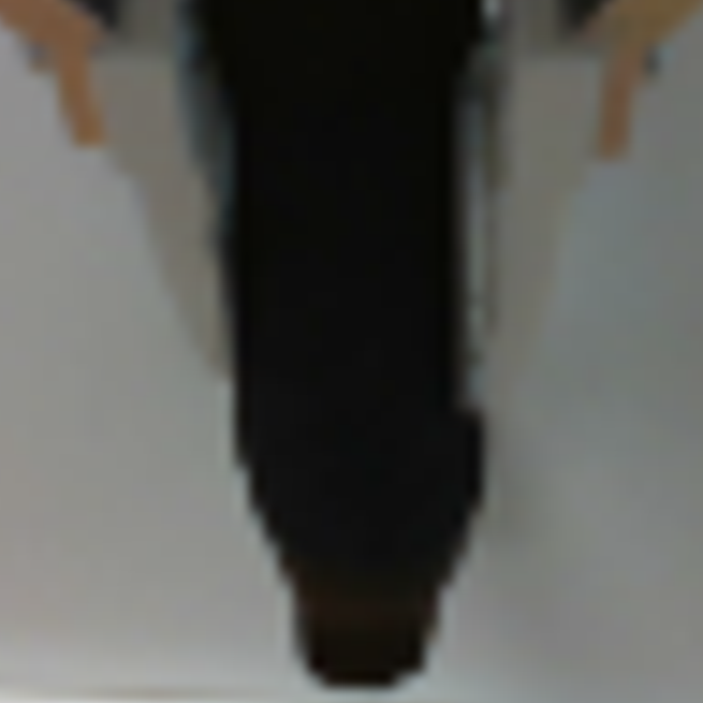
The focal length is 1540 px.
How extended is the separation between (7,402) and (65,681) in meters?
0.104

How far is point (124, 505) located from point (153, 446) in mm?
24

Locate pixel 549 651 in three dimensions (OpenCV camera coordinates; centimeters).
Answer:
(5.7, 8.7, 44.5)

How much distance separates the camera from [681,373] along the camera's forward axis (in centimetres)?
38.6

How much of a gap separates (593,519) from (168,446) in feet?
0.382

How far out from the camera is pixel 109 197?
0.376 m

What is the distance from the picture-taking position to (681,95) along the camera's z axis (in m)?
0.341

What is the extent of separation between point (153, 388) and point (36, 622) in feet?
0.325

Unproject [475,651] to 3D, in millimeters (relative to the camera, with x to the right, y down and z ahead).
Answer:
(36, 87, 448)

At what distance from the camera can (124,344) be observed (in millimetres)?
400

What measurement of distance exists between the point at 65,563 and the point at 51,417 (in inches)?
2.12

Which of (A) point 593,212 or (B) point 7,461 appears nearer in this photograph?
(A) point 593,212

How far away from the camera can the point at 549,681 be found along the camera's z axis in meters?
0.450

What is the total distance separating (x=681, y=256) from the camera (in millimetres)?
365

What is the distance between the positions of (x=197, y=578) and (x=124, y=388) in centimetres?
6.9

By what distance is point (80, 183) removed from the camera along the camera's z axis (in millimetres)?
375

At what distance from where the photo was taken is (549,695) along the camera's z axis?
452mm

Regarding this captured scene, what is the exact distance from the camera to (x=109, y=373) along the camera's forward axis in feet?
1.333

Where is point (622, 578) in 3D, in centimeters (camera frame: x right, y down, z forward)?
(7.5, 6.3, 42.8)
